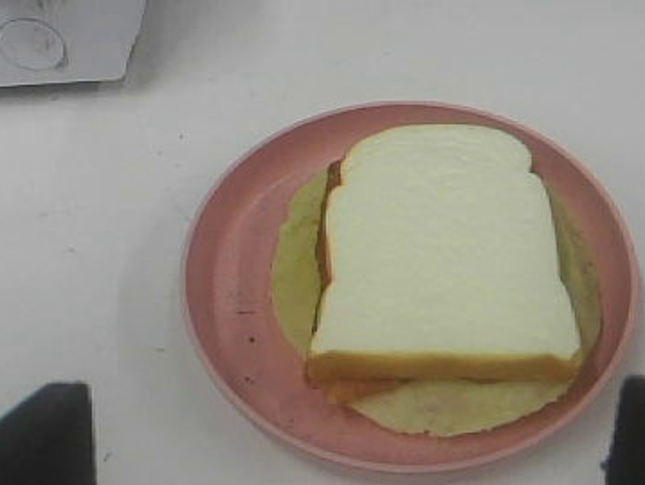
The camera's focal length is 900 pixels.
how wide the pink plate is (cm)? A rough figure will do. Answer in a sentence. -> I'd say 21 cm.
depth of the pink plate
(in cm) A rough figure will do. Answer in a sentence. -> It's about 41 cm away.
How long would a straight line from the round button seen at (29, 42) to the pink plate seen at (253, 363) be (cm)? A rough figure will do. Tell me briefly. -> Just about 23 cm.
